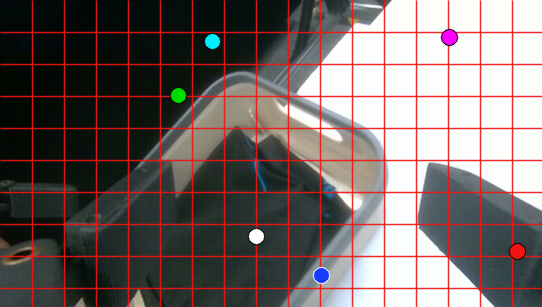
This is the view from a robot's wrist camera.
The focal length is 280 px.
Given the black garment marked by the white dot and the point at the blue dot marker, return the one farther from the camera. black garment marked by the white dot
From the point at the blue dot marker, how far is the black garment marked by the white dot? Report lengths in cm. 10.6
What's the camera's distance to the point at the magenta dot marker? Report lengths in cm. 31.2
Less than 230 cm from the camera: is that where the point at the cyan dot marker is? Yes.
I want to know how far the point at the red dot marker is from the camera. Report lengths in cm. 5.5
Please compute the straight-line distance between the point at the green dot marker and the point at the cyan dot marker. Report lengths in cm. 24.6
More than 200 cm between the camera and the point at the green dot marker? No.
